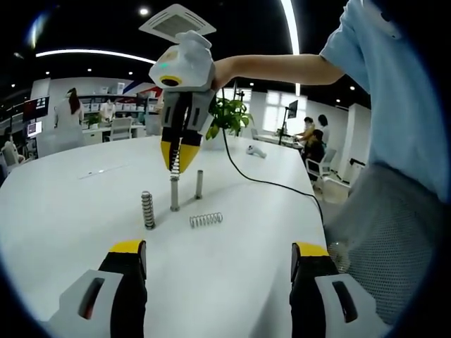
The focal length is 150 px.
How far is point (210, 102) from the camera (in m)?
0.189
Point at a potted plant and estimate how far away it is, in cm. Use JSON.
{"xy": [229, 114], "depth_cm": 73.0}
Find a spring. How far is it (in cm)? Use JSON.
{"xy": [210, 218], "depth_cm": 23.8}
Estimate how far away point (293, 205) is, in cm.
31.8
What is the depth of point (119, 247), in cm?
7.5
